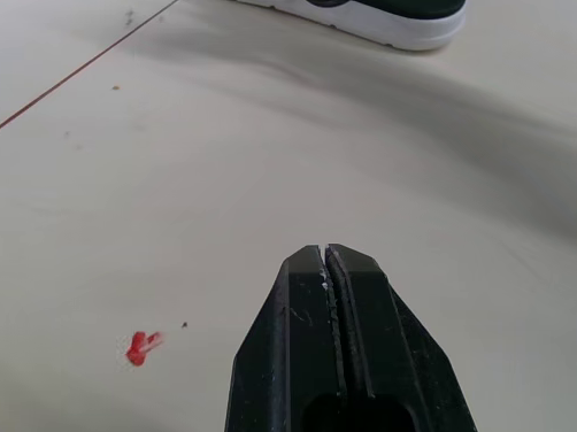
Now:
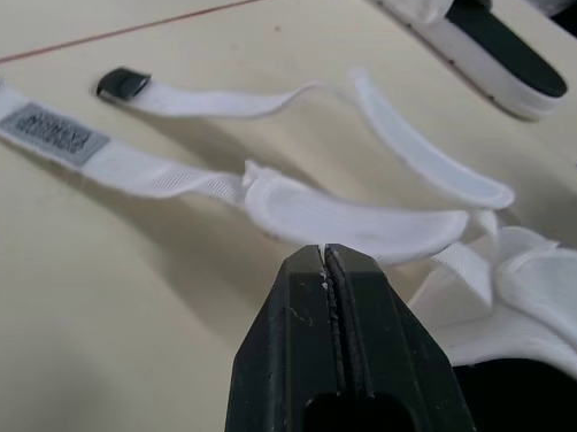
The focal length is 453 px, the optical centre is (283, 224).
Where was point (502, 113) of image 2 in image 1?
[407, 55]
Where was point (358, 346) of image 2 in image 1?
on the gripper
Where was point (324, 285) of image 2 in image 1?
on the gripper
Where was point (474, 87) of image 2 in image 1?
[365, 42]
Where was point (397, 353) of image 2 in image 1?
on the gripper
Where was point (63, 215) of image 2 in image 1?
out of view
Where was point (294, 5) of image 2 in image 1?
[136, 48]
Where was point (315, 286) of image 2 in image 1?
on the gripper
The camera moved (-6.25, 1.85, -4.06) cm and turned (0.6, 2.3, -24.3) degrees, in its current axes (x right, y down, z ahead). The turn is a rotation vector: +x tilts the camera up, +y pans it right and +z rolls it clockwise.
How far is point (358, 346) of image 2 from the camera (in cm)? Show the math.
Match in image 1: it moves with the camera, so can't triangulate
Depth: about 6.3 cm
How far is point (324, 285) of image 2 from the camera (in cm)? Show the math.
Match in image 1: it moves with the camera, so can't triangulate
Depth: about 7.4 cm
